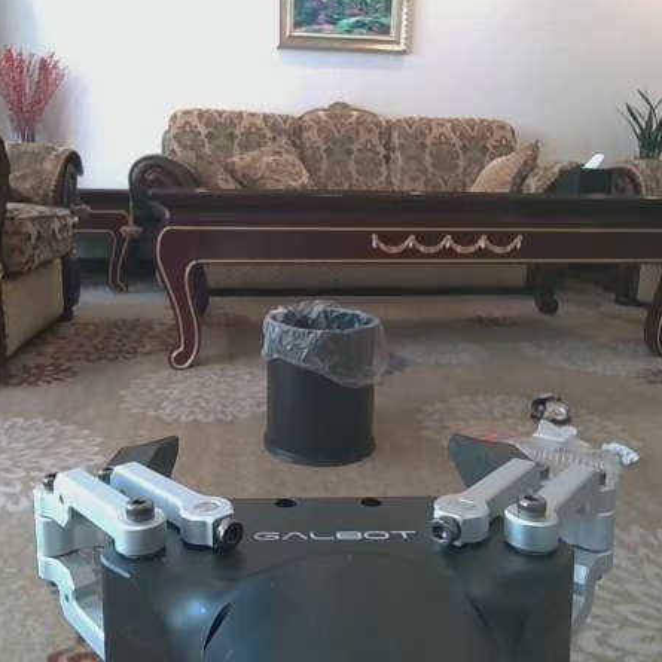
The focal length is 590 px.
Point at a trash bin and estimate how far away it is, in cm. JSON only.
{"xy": [323, 348], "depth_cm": 104.4}
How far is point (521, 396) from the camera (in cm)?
148.7
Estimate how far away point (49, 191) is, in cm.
203.8
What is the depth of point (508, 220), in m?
1.703
